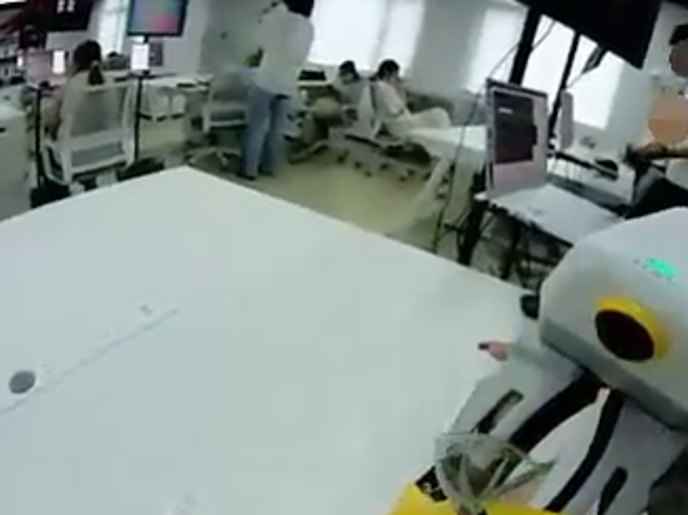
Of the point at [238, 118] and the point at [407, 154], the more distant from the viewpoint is the point at [407, 154].
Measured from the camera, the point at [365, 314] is 0.64 m away.
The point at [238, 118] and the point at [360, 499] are 3.85 m apart.
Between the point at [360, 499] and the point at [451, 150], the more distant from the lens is the point at [451, 150].
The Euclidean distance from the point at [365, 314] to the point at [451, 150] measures 1.68 m.
